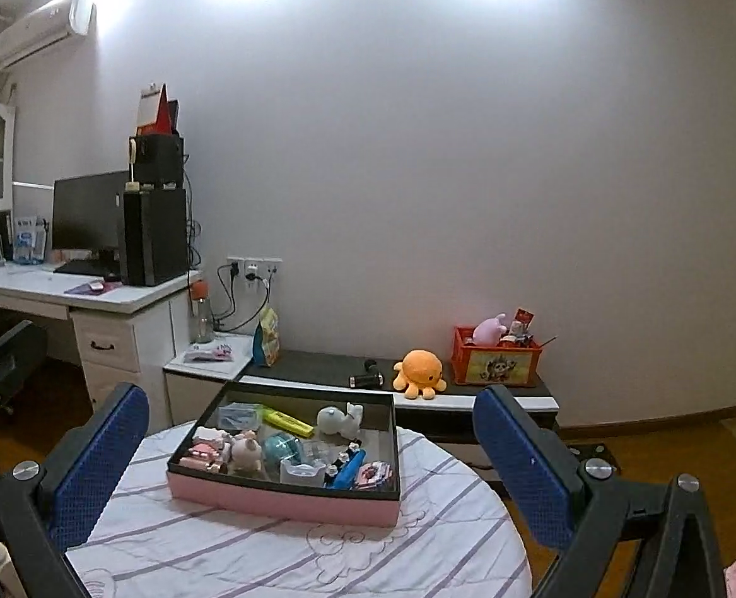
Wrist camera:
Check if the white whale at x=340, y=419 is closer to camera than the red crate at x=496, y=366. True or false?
True
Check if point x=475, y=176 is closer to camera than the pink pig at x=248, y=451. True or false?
False
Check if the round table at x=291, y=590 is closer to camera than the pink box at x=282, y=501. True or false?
True
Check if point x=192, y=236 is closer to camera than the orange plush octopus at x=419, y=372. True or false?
False
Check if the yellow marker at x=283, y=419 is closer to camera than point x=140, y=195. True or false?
True
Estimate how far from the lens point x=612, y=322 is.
153.5 centimeters
